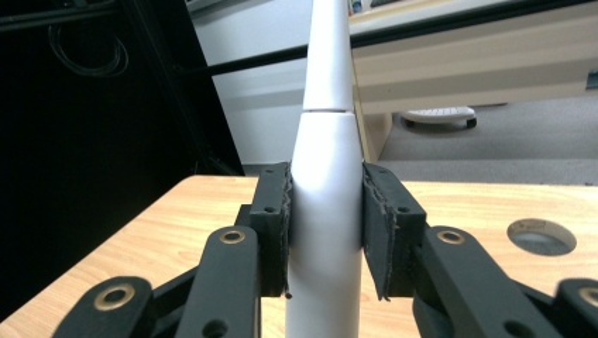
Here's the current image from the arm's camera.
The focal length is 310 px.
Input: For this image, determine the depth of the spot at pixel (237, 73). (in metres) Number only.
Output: 1.47
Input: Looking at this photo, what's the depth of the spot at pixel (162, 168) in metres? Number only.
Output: 1.41
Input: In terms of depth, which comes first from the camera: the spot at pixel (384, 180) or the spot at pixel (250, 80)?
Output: spot at pixel (384, 180)
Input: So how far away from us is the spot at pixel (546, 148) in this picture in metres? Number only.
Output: 1.34
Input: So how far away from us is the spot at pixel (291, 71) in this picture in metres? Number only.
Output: 1.36
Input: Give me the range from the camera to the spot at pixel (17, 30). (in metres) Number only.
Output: 0.95
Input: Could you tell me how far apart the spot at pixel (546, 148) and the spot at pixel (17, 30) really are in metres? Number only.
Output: 2.04
